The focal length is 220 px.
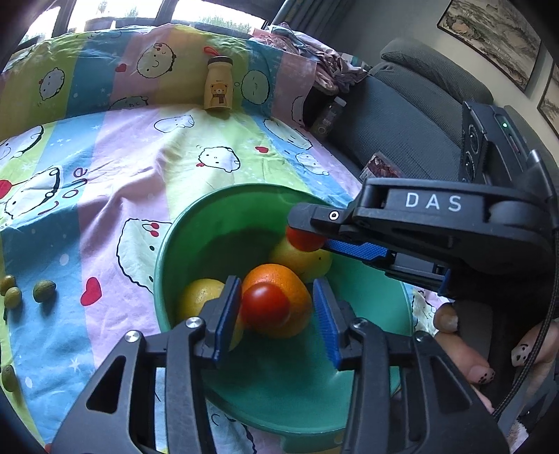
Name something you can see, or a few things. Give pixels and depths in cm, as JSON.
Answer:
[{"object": "bear label", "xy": [219, 86], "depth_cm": 38.8}, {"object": "red tomato", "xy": [265, 309], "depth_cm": 13.1}, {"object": "striped cartoon-print sheet", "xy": [122, 168], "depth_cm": 21.6}, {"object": "green bowl", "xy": [168, 251], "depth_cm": 11.3}, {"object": "yellow lemon", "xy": [196, 297], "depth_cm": 12.8}, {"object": "orange", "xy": [280, 279], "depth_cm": 15.3}]

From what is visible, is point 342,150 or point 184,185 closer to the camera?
point 184,185

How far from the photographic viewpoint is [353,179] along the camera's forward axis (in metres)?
0.547

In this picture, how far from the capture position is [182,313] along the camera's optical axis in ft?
0.393

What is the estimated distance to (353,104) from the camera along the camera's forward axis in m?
0.621

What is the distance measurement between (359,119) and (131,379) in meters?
0.762

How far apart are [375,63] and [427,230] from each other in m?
1.277

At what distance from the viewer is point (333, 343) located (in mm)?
70

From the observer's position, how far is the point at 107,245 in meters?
0.144

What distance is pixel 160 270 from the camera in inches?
3.94

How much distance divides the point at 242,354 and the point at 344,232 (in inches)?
5.04

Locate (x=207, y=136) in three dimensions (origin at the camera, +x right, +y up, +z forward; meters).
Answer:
(-0.131, 0.165, 0.344)

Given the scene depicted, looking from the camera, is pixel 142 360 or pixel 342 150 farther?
pixel 342 150

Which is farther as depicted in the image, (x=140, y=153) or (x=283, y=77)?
(x=283, y=77)

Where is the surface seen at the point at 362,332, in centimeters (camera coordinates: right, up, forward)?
(3.0, -3.9, 6.9)

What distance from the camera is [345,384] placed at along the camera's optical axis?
0.148 meters

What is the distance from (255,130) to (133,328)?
0.449m

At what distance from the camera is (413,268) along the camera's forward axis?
0.399 ft
